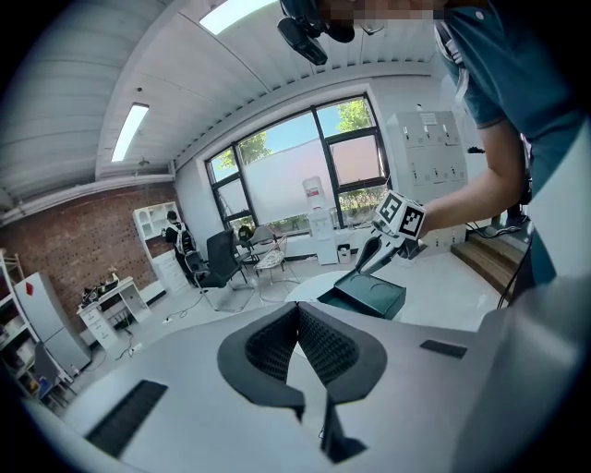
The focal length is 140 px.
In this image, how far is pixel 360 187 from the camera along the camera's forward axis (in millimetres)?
2624

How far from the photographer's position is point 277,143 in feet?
9.443

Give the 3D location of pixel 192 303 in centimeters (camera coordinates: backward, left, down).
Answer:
(-188.0, 174.3, 119.3)

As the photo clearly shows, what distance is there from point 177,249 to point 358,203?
14.507 ft

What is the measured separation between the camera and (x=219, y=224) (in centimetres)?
373.5

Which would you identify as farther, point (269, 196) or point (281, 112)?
point (269, 196)

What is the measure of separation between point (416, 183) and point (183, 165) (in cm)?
579.9

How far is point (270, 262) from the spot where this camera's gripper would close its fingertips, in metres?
1.831

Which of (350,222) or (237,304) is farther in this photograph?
(350,222)

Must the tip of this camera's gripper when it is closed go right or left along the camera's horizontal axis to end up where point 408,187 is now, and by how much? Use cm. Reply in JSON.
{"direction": "right", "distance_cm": 198.3}

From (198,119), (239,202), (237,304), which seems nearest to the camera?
(237,304)

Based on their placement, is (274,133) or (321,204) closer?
(321,204)

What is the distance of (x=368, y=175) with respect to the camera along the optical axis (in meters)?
2.511

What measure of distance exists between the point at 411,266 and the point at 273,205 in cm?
312.5

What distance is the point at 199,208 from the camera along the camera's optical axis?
3743 millimetres

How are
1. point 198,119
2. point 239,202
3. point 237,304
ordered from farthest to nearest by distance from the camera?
point 239,202, point 198,119, point 237,304

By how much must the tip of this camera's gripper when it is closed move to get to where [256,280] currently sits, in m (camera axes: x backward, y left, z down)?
(-2.285, 0.731, 0.810)

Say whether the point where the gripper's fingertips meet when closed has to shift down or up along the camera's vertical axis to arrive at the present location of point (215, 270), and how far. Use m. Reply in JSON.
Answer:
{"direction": "down", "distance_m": 0.452}

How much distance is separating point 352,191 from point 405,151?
1259 millimetres

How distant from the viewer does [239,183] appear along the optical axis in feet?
11.523

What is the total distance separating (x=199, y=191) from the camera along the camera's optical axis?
352.7 centimetres

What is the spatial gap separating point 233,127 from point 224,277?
3213 mm

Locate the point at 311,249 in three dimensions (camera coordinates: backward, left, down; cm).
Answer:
(-306.4, -34.2, 38.2)

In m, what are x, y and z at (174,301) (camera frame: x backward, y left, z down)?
(-1.933, 2.259, 1.278)

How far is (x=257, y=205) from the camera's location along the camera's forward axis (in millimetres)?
3545

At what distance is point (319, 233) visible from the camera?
2.514 metres

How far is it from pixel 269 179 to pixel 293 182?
0.623 meters
